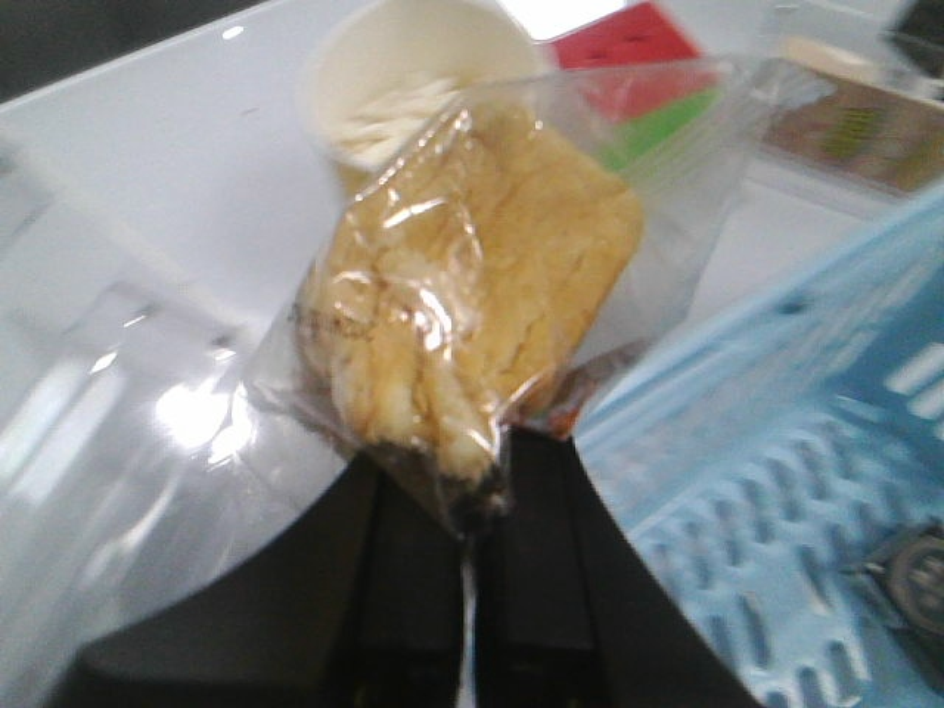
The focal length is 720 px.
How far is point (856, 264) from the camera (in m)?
0.295
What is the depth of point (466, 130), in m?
0.145
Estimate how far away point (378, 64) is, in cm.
39.0
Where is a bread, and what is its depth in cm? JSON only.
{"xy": [450, 303], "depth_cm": 11.4}
